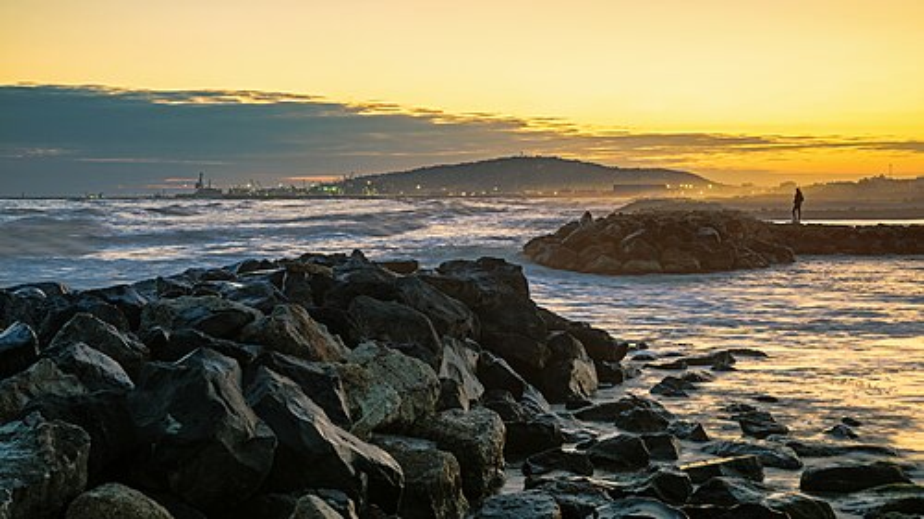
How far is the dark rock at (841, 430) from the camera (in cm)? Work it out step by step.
Edges: (824, 430), (858, 435)
Actual size ≈ 26.9 cm
Apparent size = sqrt((858 - 824)^2 + (435 - 430)^2) = 34 px
Focal length ≈ 990 px
Distance = focal length * actual size / apparent size = 990 * 26.9 / 34 = 783.3 cm
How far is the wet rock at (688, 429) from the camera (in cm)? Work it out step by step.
Edges: (668, 428), (707, 434)
Actual size ≈ 31.0 cm
Apparent size = sqrt((707 - 668)^2 + (434 - 428)^2) = 39 px
Distance = focal length * actual size / apparent size = 990 * 31.0 / 39 = 786.9 cm
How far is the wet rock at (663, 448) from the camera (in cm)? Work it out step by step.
Edges: (645, 446), (680, 446)
Actual size ≈ 24.9 cm
Apparent size = 680 - 645 = 35 px
Distance = focal length * actual size / apparent size = 990 * 24.9 / 35 = 704.3 cm
